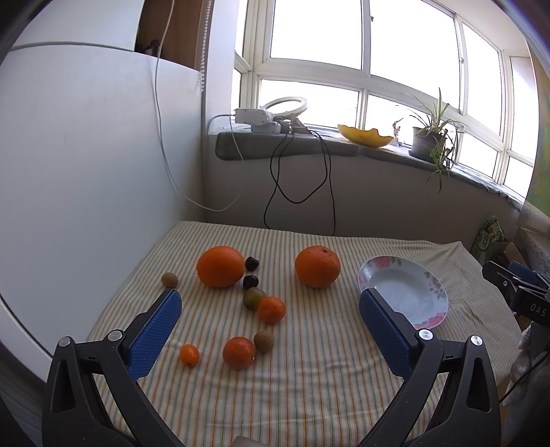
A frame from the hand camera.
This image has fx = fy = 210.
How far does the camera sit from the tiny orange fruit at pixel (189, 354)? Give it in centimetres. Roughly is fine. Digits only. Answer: 20
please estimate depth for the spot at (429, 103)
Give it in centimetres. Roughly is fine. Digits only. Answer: 99
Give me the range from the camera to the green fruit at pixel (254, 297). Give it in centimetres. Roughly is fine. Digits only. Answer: 28
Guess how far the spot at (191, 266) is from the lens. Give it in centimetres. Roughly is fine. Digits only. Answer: 36
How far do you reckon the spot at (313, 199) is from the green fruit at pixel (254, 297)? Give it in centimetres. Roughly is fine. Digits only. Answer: 42
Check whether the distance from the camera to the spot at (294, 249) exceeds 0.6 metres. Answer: no
